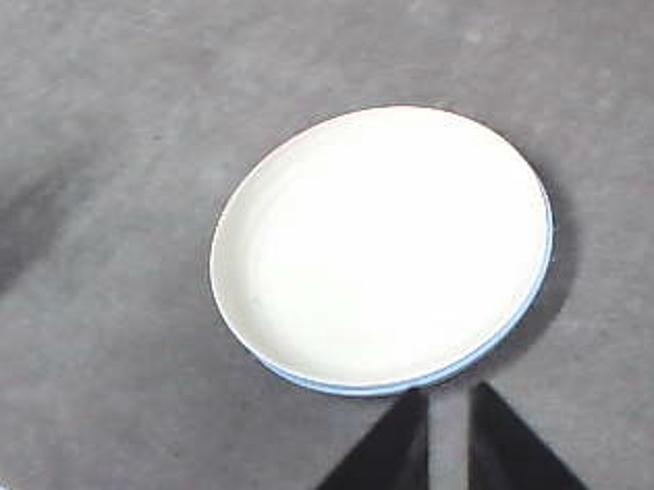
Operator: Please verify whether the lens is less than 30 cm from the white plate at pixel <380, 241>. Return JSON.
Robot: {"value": false}
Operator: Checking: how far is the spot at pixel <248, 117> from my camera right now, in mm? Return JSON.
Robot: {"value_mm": 701}
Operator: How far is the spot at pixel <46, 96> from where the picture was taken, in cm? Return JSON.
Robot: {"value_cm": 78.8}
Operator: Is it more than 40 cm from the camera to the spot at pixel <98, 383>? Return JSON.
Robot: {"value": true}
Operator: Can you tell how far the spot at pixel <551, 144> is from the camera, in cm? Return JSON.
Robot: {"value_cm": 59.4}
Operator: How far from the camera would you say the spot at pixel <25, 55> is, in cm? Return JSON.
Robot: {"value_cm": 83.2}
